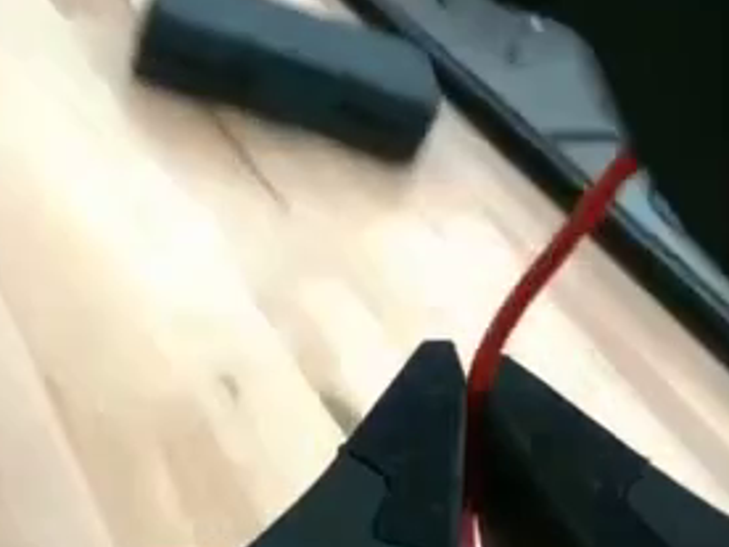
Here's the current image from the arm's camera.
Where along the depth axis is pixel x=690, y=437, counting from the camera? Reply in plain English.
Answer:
Roughly 0.369m.
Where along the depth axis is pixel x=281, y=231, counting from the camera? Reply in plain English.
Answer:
Roughly 0.375m.
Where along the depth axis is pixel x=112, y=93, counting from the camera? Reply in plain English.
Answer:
Roughly 0.411m.
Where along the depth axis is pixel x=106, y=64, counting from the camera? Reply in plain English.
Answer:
Roughly 0.429m.
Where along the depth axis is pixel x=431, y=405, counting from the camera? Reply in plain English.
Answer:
Roughly 0.086m.
